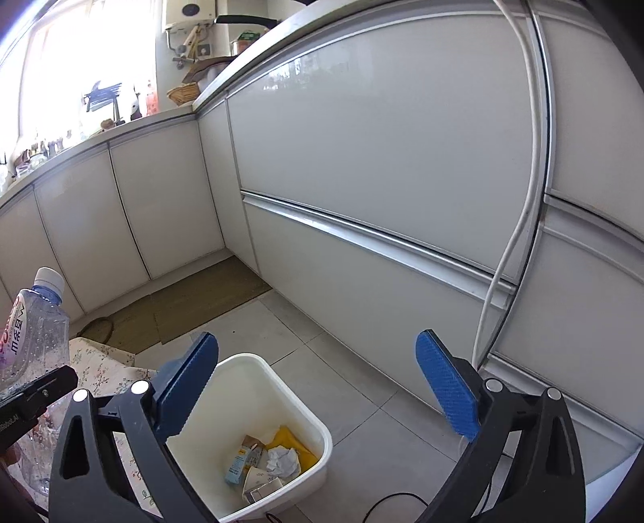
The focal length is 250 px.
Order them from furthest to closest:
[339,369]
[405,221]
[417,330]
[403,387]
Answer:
1. [339,369]
2. [403,387]
3. [417,330]
4. [405,221]

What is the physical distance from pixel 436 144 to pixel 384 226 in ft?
0.472

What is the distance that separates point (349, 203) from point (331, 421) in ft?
1.548

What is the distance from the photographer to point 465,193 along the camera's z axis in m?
0.226

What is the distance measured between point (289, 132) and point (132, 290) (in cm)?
101.1

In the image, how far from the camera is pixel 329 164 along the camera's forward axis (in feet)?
1.237

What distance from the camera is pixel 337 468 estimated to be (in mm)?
390

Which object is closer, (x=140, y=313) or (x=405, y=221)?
(x=405, y=221)

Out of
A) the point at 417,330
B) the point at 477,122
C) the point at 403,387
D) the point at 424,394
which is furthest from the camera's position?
the point at 403,387

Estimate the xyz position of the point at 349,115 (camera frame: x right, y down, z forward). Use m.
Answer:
(0.045, -0.212, 0.299)

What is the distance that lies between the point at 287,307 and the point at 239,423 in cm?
48.9

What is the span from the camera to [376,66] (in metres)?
0.226

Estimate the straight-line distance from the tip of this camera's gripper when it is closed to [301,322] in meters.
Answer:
0.680

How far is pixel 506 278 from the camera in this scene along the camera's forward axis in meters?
0.216

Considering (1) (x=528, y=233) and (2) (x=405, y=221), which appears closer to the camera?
(1) (x=528, y=233)

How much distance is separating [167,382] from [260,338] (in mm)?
714

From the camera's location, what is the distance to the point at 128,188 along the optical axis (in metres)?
0.749

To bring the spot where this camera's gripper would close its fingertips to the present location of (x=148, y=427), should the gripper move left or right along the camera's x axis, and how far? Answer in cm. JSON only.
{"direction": "left", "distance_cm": 4.8}

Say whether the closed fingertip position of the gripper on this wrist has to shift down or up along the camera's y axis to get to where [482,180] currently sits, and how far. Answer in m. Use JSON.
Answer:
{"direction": "up", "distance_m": 0.125}

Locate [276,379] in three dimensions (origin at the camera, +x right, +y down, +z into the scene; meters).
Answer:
(-0.058, 0.160, 0.323)

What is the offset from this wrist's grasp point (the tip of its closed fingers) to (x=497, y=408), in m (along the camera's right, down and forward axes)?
(0.053, 0.006, -0.079)

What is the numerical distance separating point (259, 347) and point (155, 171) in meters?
0.807

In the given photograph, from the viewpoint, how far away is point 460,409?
0.063 meters

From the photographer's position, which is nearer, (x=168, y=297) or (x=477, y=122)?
(x=477, y=122)

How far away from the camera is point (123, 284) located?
2.825 ft

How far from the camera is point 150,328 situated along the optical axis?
79.8 centimetres

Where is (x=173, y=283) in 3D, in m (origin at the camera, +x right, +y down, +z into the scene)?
(-0.695, 0.078, 1.048)
